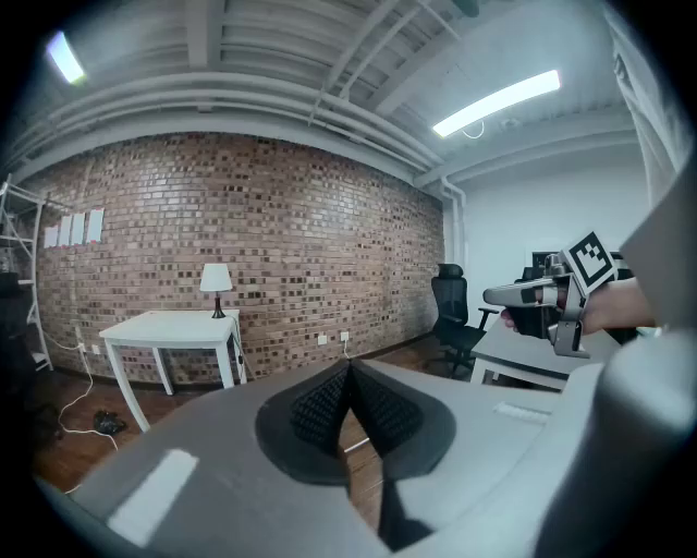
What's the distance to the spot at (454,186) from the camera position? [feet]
approximately 6.3 feet

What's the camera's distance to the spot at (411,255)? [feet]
approximately 7.2 feet

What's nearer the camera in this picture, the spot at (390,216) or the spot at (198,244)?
the spot at (198,244)

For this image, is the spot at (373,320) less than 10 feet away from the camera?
yes

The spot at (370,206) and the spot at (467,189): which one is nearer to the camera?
the spot at (370,206)

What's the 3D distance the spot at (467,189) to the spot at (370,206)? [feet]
approximately 5.9 feet

